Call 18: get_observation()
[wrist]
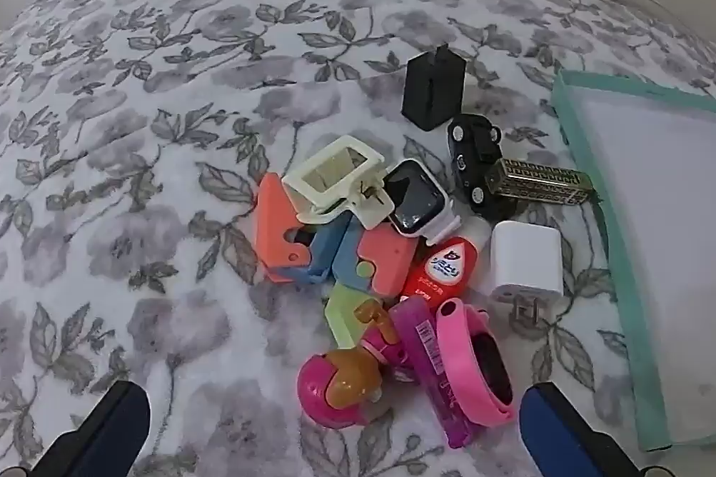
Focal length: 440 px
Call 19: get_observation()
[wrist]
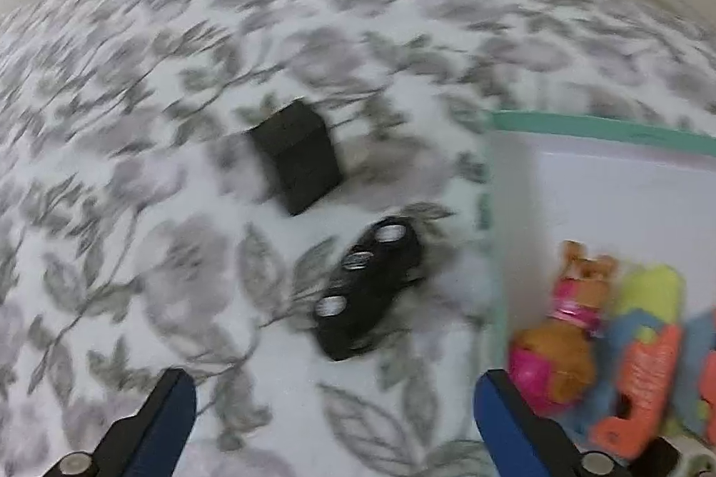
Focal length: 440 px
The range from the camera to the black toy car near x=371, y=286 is 196 millimetres.
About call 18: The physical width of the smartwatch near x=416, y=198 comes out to 34 millimetres.
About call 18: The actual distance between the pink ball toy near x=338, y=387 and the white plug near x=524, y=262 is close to 124 millimetres.
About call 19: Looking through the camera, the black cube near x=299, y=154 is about 219 millimetres away.
